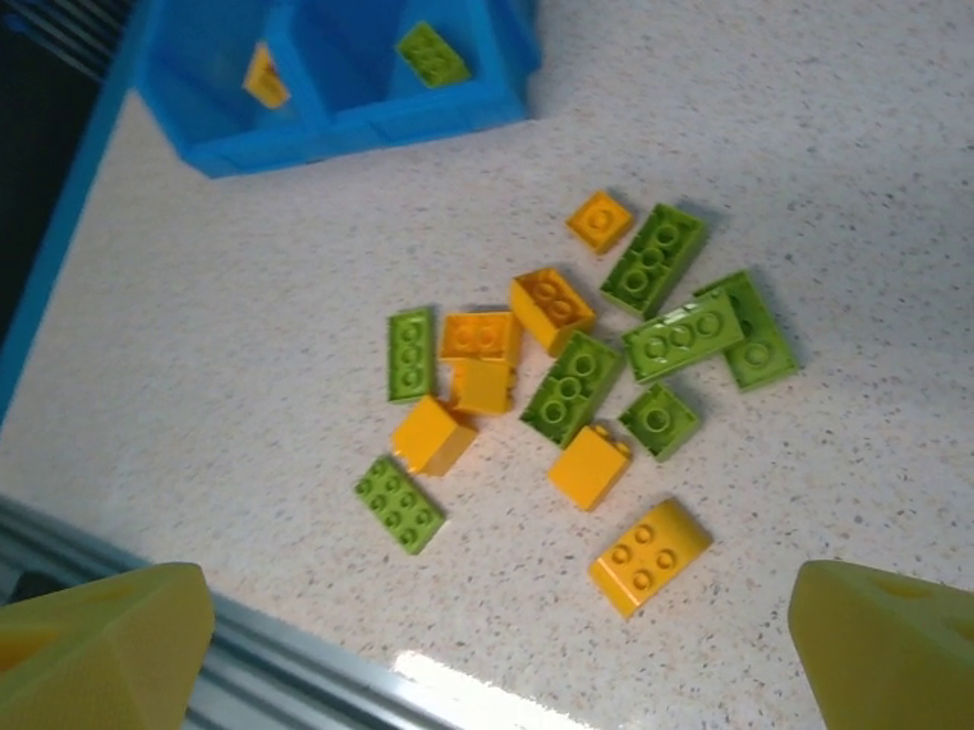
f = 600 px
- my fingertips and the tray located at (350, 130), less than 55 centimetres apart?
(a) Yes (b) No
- a
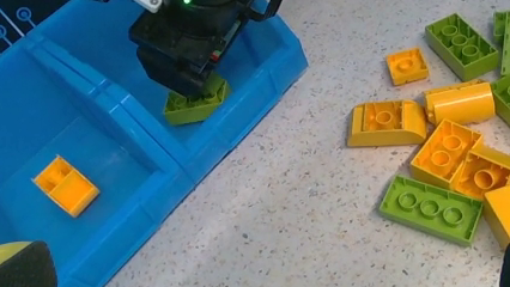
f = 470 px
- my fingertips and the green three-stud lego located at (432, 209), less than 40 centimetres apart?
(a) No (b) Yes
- b
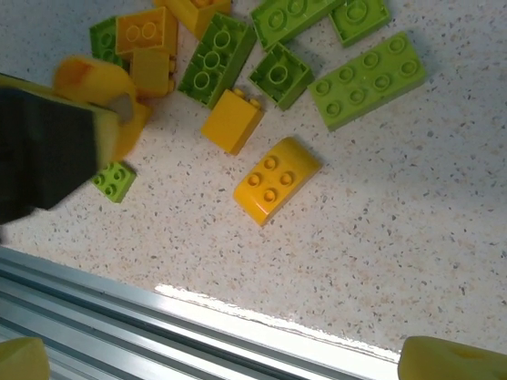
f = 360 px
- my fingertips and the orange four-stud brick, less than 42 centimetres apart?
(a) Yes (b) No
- a
